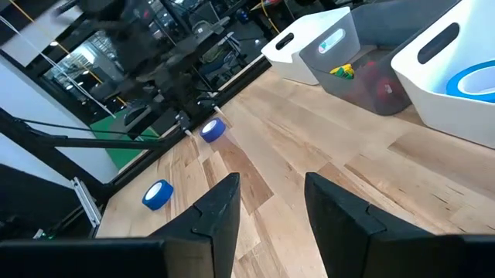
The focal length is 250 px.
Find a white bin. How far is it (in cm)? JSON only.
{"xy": [447, 52], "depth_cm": 26.5}
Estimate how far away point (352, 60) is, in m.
0.46
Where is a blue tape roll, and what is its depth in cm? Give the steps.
Position in the image: (158, 193)
Opposite edges: (148, 206), (168, 183)
Size in pixels = √((168 - 148)² + (206 - 183)²) = 30 px
Physical size ≈ 5.9 cm
Distance = focal length · physical size / size in pixels = 250 · 5.9 / 30 = 49.2 cm
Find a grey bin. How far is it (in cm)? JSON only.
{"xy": [390, 22], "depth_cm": 38.2}
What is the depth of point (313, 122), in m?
0.40
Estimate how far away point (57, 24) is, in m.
3.07
